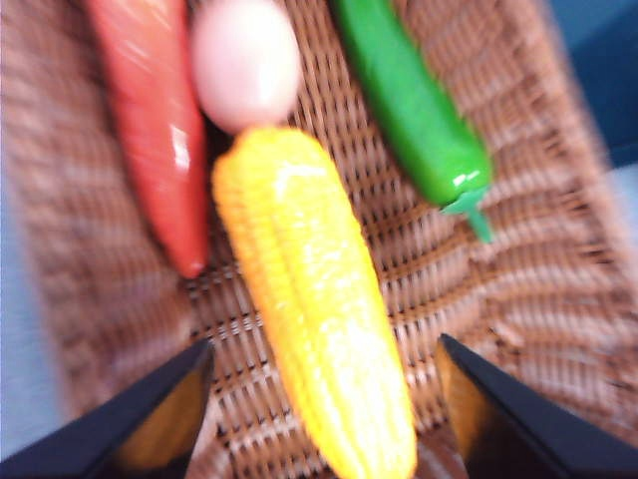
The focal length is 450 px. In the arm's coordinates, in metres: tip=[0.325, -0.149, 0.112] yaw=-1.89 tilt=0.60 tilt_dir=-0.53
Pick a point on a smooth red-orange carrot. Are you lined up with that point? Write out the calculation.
Smooth red-orange carrot: pixel (156, 130)
Where the gripper would land, going straight down: (316, 347)
Gap right in the image ≈ -0.059 m
Gap up in the image ≈ 0.080 m
Image right, in the arm's axes = (cos(yaw), sin(yaw)) = (cos(-1.89), sin(-1.89)) = (-0.314, -0.949)
Image up, in the arm's axes = (-sin(yaw), cos(yaw)) = (0.949, -0.314)
Move = gap right · image right + gap up · image up = -0.059 · (-0.314, -0.949) + 0.080 · (0.949, -0.314) = (0.094, 0.031) m
Goal = tip + move = (0.325, -0.149) + (0.094, 0.031) = (0.419, -0.118) m
Length of the move = √(0.094² + 0.031²) = 0.099 m
Lined up (within 0.02 m)? 0.099 ≥ 0.02, so no
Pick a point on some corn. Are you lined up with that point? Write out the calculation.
Corn: pixel (314, 310)
Where the gripper would land, going straight down: (316, 347)
Gap right in the image ≈ -0.001 m
Gap up in the image ≈ 0.012 m
Image right, in the arm's axes = (cos(yaw), sin(yaw)) = (cos(-1.89), sin(-1.89)) = (-0.314, -0.949)
Image up, in the arm's axes = (-sin(yaw), cos(yaw)) = (0.949, -0.314)
Move = gap right · image right + gap up · image up = -0.001 · (-0.314, -0.949) + 0.012 · (0.949, -0.314) = (0.012, -0.003) m
Goal = tip + move = (0.325, -0.149) + (0.012, -0.003) = (0.337, -0.152) m
Length of the move = √(0.012² + (-0.003)²) = 0.012 m
Lined up (within 0.02 m)? 0.012 < 0.02, so yes
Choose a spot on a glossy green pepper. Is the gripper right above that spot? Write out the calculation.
Glossy green pepper: pixel (414, 105)
Where the gripper would land, going straight down: (316, 347)
Gap right in the image ≈ 0.042 m
Gap up in the image ≈ 0.099 m
Image right, in the arm's axes = (cos(yaw), sin(yaw)) = (cos(-1.89), sin(-1.89)) = (-0.314, -0.949)
Image up, in the arm's axes = (-sin(yaw), cos(yaw)) = (0.949, -0.314)
Move = gap right · image right + gap up · image up = 0.042 · (-0.314, -0.949) + 0.099 · (0.949, -0.314) = (0.081, -0.071) m
Goal = tip + move = (0.325, -0.149) + (0.081, -0.071) = (0.406, -0.220) m
Length of the move = √(0.081² + (-0.071)²) = 0.108 m
Lined up (within 0.02 m)? 0.108 ≥ 0.02, so no
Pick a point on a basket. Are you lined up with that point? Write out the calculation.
Basket: pixel (517, 299)
Where the gripper would land, going straight down: (316, 347)
Gap right in the image ≈ 0.093 m
Gap up in the image ≈ 0.020 m
Image right, in the arm's axes = (cos(yaw), sin(yaw)) = (cos(-1.89), sin(-1.89)) = (-0.314, -0.949)
Image up, in the arm's axes = (-sin(yaw), cos(yaw)) = (0.949, -0.314)
Move = gap right · image right + gap up · image up = 0.093 · (-0.314, -0.949) + 0.020 · (0.949, -0.314) = (-0.010, -0.095) m
Goal = tip + move = (0.325, -0.149) + (-0.010, -0.095) = (0.315, -0.244) m
Length of the move = √((-0.010)² + (-0.095)²) = 0.096 m
Lined up (within 0.02 m)? 0.096 ≥ 0.02, so no
